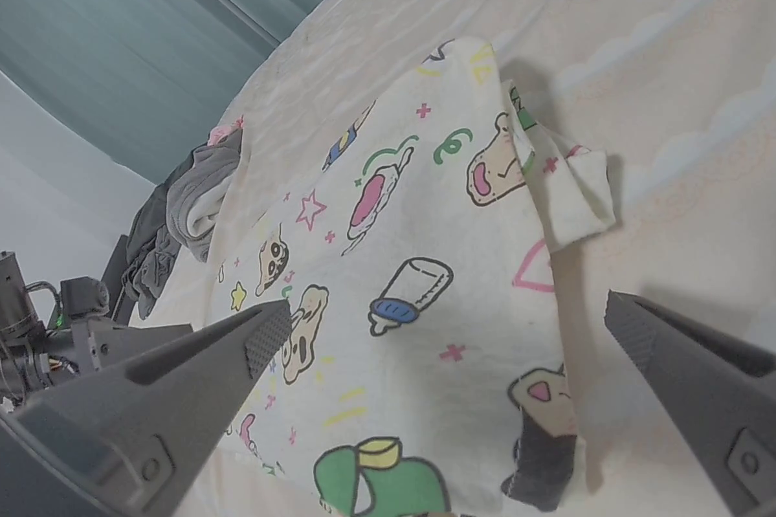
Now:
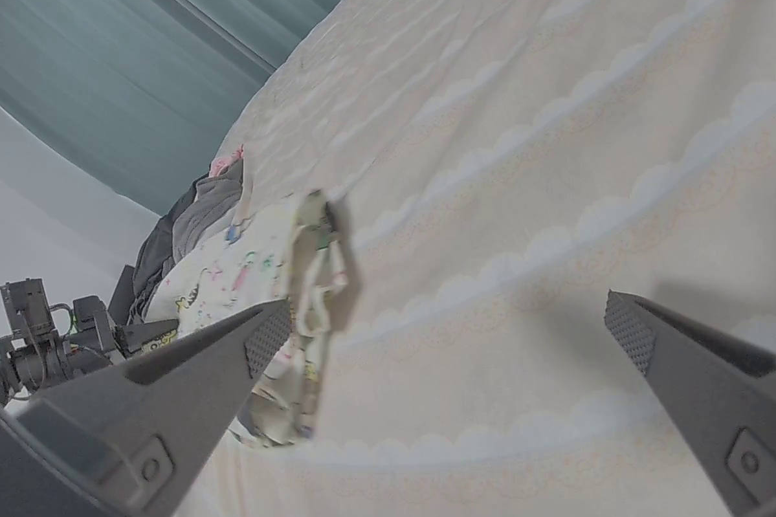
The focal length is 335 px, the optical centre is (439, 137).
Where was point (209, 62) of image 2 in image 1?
[213, 34]
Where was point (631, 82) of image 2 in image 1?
[655, 49]
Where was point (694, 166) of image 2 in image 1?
[722, 134]
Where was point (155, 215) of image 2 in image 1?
[152, 184]
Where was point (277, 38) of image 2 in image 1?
[284, 12]
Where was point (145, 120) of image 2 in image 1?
[147, 90]
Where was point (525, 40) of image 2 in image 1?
[542, 7]
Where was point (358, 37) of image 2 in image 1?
[365, 10]
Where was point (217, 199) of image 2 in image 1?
[214, 167]
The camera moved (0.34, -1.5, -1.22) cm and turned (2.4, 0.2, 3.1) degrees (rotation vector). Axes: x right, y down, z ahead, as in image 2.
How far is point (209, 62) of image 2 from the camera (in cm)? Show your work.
Match in image 1: (213, 34)
Lens distortion: too large to triangulate
Depth by eye ~ 148.4 cm
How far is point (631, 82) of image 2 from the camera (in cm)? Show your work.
Match in image 1: (655, 49)
Lens distortion: too large to triangulate
Depth by eye ~ 16.7 cm
